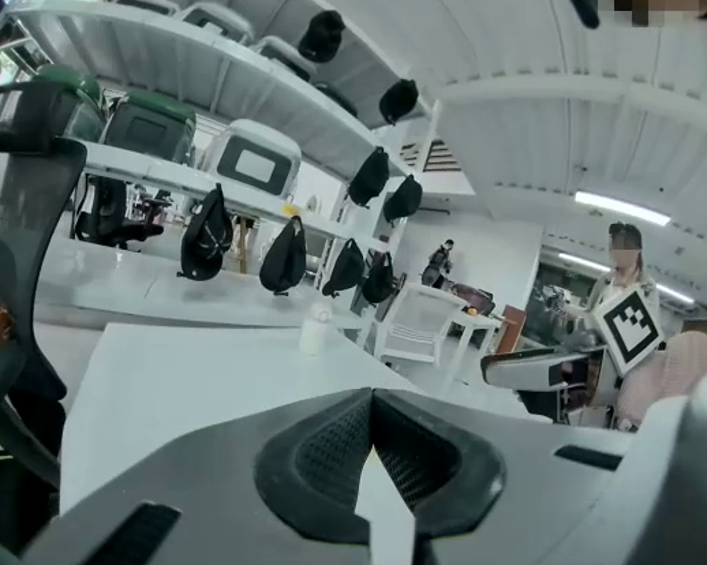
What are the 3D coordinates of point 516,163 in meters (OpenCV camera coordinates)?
(2.146, -1.633, 2.078)

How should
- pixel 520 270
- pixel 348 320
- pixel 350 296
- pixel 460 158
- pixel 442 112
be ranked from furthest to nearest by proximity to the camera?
pixel 520 270
pixel 460 158
pixel 442 112
pixel 350 296
pixel 348 320

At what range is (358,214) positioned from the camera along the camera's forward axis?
1.379 m

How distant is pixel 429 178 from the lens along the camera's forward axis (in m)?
3.736

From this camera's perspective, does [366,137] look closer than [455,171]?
Yes

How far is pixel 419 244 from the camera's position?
4448 mm

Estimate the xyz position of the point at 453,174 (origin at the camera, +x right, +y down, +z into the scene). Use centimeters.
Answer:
(186.8, -208.0, 340.8)

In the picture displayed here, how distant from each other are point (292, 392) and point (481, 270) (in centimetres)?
432.3

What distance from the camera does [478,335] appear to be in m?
3.591

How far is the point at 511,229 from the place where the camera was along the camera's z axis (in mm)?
3461

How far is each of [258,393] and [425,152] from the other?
4.142ft

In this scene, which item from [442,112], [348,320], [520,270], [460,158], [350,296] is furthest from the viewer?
[520,270]

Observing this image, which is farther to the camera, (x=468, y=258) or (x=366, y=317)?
(x=468, y=258)

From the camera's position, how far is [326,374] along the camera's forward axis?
1.446 ft

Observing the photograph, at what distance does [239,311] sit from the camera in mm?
648

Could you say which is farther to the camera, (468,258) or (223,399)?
(468,258)

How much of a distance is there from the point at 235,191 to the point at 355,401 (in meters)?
0.657

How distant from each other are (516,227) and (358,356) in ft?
14.851

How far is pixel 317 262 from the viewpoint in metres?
1.614

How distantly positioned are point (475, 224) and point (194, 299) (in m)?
4.652

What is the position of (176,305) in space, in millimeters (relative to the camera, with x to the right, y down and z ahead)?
(-535, 63, 519)

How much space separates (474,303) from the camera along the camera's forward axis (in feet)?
5.298

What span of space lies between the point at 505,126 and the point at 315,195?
2.993m
